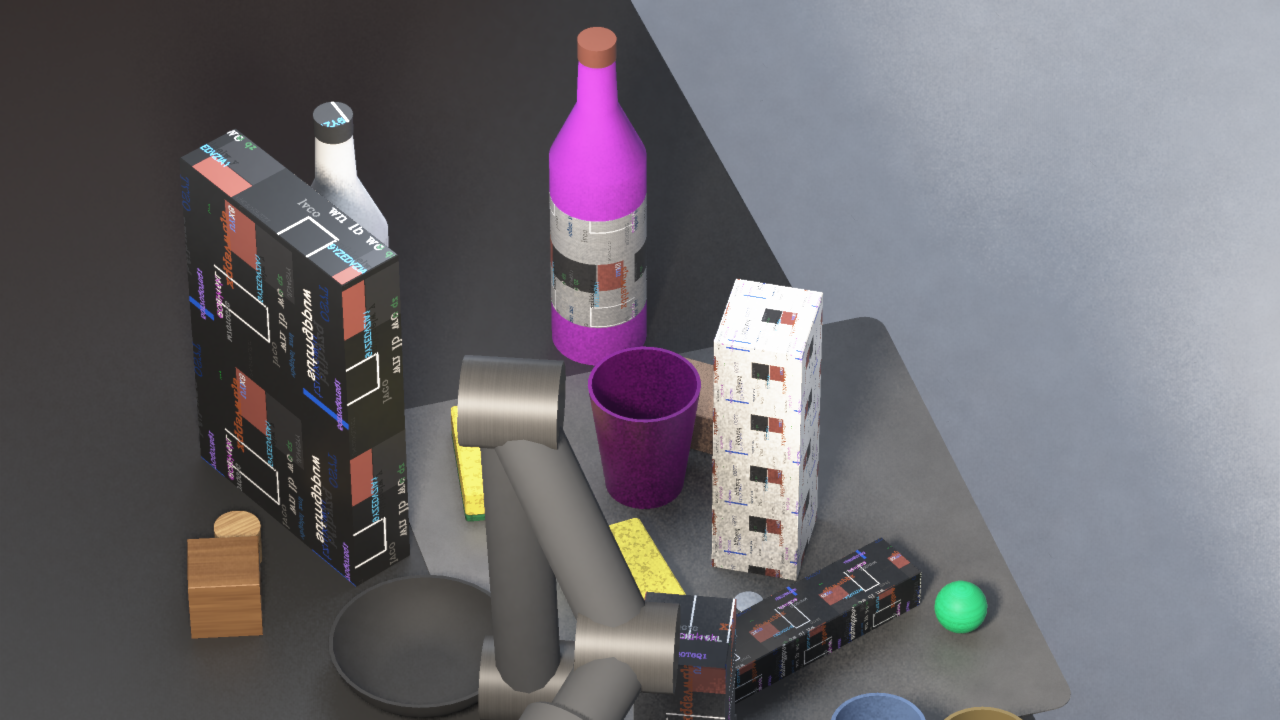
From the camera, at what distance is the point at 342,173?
425.7 centimetres

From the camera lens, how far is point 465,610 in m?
4.236

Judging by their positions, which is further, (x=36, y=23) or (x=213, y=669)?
(x=36, y=23)

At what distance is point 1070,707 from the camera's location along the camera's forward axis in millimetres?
5080

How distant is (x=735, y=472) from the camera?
4.231 metres

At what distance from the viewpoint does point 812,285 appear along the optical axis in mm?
5515

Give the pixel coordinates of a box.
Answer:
(297, 355)

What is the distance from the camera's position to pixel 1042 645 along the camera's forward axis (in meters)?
4.239

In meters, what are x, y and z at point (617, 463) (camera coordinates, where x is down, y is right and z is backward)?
(0.079, -0.017, -4.320)

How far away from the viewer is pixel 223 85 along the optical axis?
4744mm

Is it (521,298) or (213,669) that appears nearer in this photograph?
(213,669)

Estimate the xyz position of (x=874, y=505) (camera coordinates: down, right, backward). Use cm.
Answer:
(11.3, 18.1, -435.4)

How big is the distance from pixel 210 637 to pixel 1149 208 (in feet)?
5.347

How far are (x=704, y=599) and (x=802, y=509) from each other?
0.308 m

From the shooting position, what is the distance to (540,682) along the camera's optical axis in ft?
12.895

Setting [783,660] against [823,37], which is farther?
[823,37]

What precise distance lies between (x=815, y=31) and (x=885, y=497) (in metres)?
1.520

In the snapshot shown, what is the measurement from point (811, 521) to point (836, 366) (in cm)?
19.8

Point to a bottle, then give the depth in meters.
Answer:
(598, 215), 4.374 meters
